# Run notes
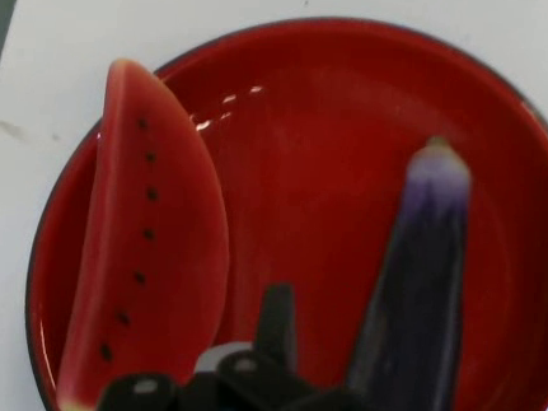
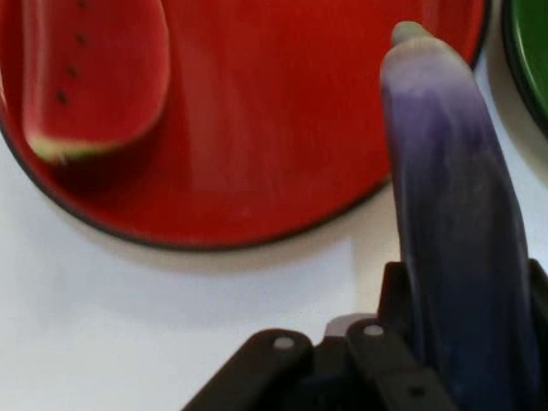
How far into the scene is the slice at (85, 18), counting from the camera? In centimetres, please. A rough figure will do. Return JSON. {"answer_cm": 34}
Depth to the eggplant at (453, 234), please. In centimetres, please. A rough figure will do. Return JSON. {"answer_cm": 16}
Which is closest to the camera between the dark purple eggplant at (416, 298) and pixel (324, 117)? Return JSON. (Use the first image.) {"answer": "dark purple eggplant at (416, 298)"}
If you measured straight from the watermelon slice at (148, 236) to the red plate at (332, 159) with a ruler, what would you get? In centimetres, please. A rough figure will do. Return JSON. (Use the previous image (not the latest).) {"answer_cm": 11}
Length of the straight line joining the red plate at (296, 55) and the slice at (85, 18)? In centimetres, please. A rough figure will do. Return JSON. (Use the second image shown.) {"answer_cm": 10}
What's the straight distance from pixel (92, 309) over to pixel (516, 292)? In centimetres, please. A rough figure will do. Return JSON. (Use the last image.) {"answer_cm": 27}
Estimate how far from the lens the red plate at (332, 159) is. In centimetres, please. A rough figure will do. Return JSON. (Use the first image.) {"answer_cm": 38}
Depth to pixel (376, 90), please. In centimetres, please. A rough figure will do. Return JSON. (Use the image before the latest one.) {"answer_cm": 38}
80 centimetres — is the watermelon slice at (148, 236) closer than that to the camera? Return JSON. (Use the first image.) {"answer": true}
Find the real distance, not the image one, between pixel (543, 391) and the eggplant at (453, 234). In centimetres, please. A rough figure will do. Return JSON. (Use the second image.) {"answer_cm": 3}
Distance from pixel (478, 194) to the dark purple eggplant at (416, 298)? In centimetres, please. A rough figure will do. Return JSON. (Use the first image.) {"answer_cm": 9}
